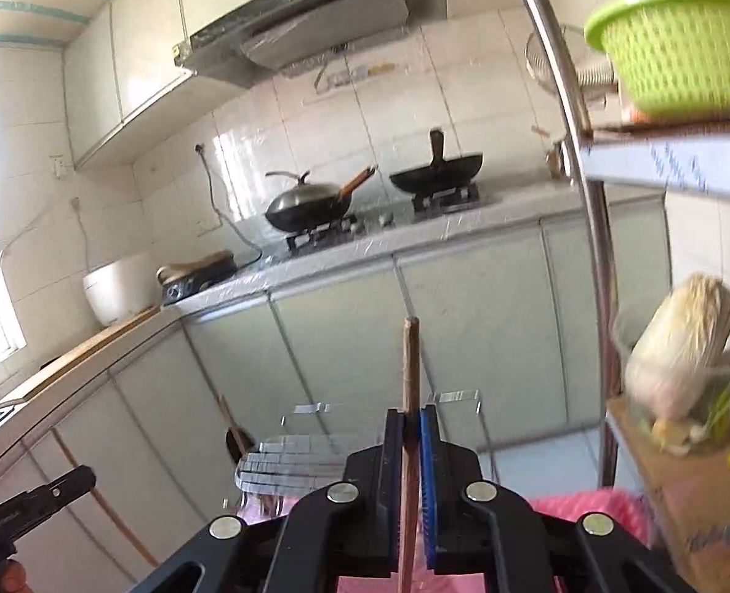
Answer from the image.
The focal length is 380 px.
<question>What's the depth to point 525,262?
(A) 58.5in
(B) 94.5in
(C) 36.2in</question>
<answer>(C)</answer>
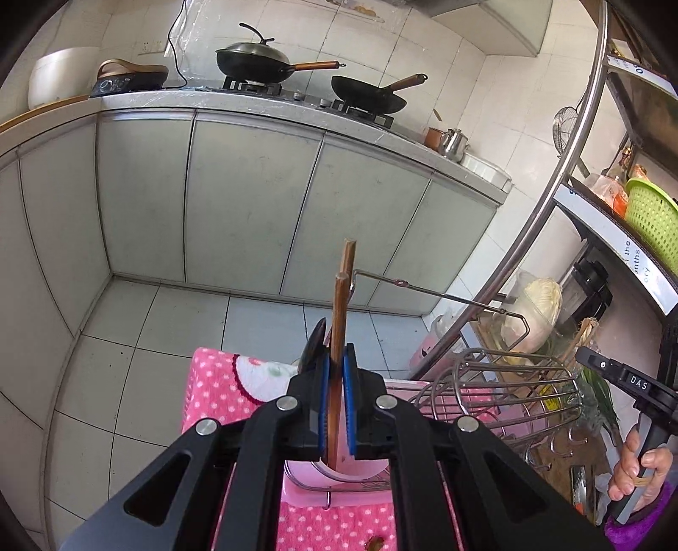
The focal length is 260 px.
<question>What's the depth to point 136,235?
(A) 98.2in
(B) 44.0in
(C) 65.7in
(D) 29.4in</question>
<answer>(D)</answer>
